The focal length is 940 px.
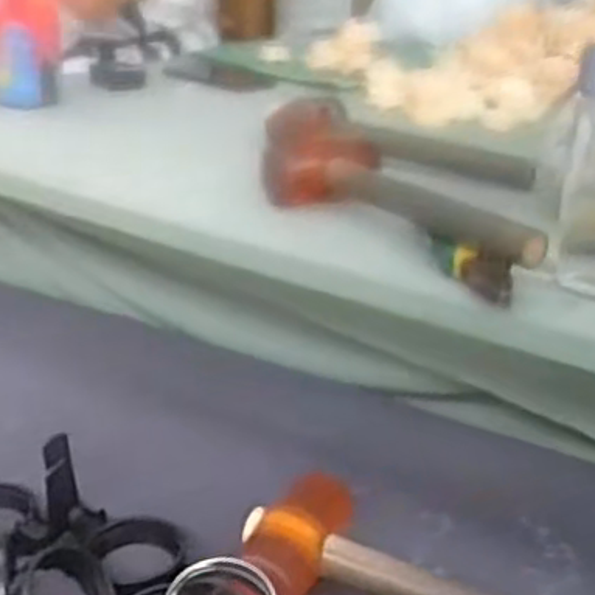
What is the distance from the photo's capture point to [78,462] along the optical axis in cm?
80.3

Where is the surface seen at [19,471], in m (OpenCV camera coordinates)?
(-0.215, 0.135, 0.744)

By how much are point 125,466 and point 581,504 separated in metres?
0.38

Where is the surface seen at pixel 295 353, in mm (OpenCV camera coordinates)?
(-1, 60, 1017)

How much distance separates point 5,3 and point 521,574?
83.1cm

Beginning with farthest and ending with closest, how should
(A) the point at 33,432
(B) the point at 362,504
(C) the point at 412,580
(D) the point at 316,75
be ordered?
1. (D) the point at 316,75
2. (A) the point at 33,432
3. (B) the point at 362,504
4. (C) the point at 412,580

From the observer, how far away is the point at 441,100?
1.19 metres

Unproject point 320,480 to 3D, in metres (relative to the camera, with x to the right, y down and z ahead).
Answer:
(0.018, 0.138, 0.709)

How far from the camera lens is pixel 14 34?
107.1cm

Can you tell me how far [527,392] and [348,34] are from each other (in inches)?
34.97

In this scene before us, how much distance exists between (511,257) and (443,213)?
0.265 feet

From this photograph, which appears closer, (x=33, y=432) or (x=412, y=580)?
(x=412, y=580)

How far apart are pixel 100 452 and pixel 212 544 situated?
0.16 metres

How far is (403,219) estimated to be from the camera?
752mm

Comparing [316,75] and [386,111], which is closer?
[386,111]

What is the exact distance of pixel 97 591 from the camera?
625mm

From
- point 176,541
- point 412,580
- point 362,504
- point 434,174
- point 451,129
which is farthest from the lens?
point 451,129

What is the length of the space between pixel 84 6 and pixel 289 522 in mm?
1097

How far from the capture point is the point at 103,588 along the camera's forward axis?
2.050ft

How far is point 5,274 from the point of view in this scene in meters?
1.16

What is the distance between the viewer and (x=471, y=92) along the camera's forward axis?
121.3cm

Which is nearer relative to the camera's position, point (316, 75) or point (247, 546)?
point (247, 546)

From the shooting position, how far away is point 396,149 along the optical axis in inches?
38.70
